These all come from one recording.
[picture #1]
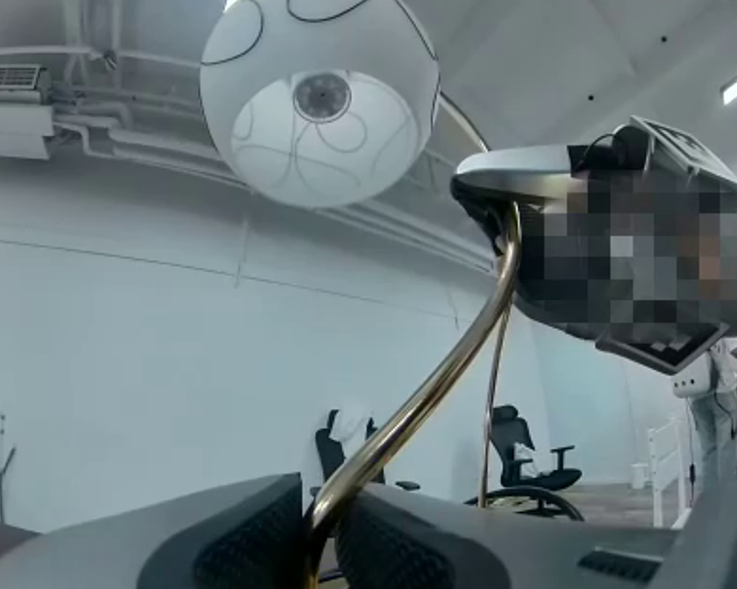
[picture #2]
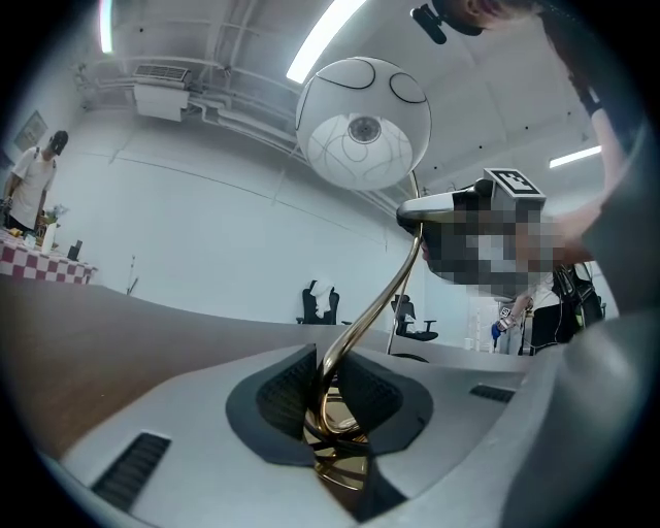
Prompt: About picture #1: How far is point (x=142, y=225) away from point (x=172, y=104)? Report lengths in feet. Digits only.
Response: 3.2

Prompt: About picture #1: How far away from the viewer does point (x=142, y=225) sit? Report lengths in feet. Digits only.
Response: 5.8

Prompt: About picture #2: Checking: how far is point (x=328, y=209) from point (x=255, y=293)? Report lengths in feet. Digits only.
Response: 5.7

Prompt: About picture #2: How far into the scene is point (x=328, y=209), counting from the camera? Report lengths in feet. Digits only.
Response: 8.4

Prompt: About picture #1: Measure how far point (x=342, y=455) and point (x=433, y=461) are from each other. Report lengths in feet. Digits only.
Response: 3.5

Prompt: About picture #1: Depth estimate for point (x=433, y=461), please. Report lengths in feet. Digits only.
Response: 7.8

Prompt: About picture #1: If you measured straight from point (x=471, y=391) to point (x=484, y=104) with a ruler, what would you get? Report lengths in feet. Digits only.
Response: 9.7

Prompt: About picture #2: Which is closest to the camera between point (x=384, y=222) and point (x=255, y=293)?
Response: point (x=255, y=293)

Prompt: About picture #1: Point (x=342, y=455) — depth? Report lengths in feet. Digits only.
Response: 5.8

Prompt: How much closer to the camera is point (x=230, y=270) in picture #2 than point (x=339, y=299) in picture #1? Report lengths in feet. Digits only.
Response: 2.8

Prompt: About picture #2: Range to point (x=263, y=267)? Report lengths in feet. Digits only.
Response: 6.1

